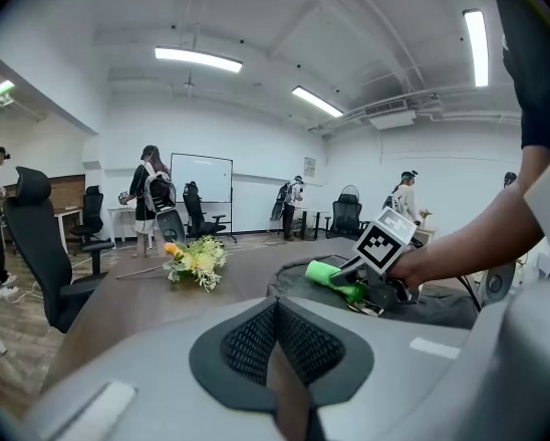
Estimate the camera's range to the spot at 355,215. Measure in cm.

Roughly 245.6 cm

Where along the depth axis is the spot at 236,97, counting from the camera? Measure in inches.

Roughly 104.4 in

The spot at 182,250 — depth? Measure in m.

Roughly 0.386 m

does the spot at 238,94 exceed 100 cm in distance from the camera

Yes

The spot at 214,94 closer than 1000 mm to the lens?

No

